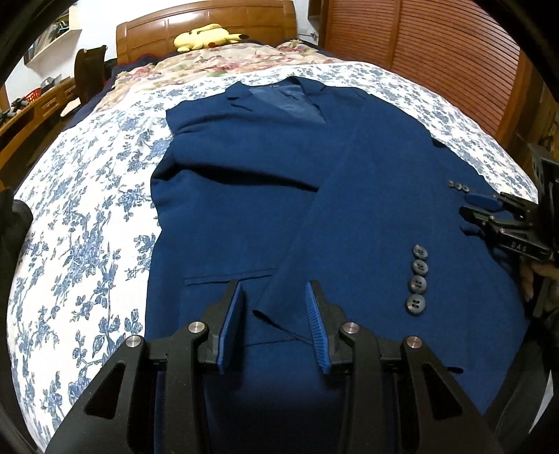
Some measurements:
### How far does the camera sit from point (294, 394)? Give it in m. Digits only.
0.086

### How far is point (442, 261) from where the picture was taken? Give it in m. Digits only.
0.140

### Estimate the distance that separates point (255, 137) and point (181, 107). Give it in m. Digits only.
0.197

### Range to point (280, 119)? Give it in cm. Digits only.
27.5

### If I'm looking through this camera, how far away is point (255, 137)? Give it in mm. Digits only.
230

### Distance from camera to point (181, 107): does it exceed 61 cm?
nope

